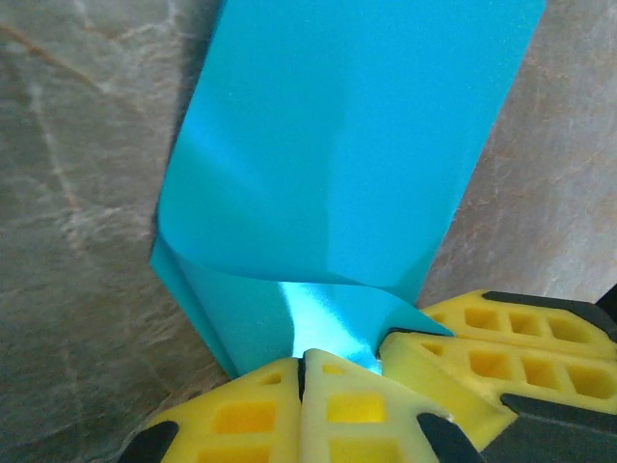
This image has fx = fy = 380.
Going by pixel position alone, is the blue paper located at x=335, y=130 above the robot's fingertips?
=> yes
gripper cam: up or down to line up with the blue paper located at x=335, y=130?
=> up
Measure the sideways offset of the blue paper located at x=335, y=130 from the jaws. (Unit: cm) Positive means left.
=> -0.6
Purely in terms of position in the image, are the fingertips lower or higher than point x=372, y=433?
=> higher
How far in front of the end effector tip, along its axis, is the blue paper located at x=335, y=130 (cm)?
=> 1.8
